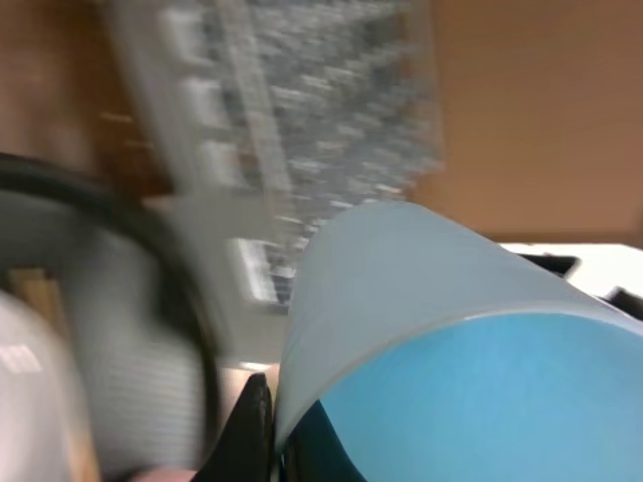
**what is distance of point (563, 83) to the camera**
69.9 centimeters

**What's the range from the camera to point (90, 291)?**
25.6 centimeters

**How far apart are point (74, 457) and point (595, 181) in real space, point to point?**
83.0 centimeters

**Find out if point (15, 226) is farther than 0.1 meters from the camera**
yes

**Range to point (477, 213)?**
86.2 centimeters

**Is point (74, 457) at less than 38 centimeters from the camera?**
yes

